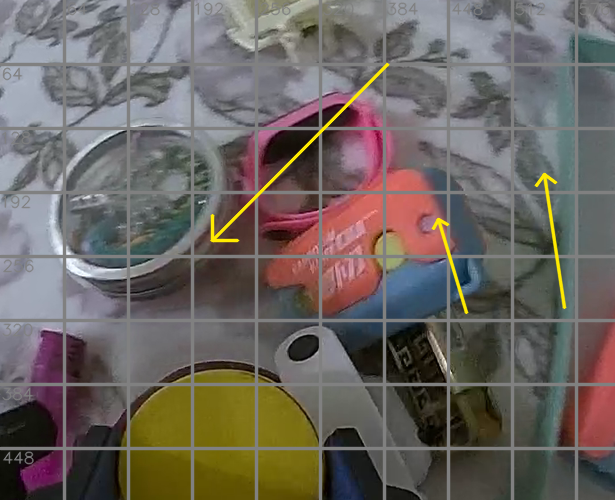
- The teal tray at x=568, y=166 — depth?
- It's 0.177 meters away.
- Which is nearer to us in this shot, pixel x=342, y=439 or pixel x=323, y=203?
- Pixel x=342, y=439 is nearer the lens.
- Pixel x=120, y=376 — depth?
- Maybe 0.184 meters.
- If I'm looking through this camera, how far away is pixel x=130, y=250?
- Depth: 0.175 meters.
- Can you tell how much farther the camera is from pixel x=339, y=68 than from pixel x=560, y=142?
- 0.031 meters farther.
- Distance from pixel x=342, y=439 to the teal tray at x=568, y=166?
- It's about 0.129 meters.
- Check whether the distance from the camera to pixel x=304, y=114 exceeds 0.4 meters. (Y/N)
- N
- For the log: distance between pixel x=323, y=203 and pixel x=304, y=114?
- Best guess: 0.035 meters.
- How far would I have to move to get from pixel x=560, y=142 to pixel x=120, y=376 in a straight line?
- I'd say 0.194 meters.
